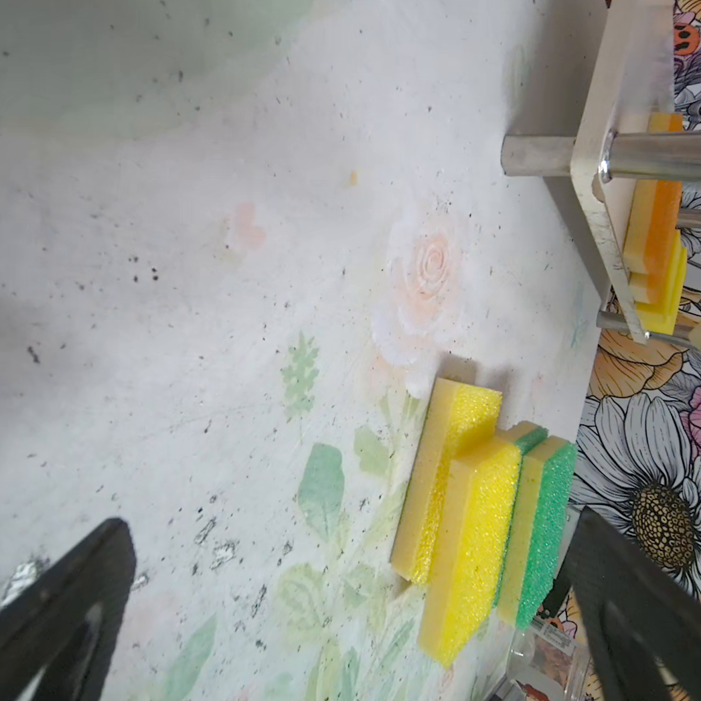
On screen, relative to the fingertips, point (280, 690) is lower.
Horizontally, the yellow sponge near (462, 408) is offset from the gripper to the right.
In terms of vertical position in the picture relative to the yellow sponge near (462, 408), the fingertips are further down.
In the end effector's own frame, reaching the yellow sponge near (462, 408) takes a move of 0.065 m to the right, 0.100 m down and 0.158 m forward.
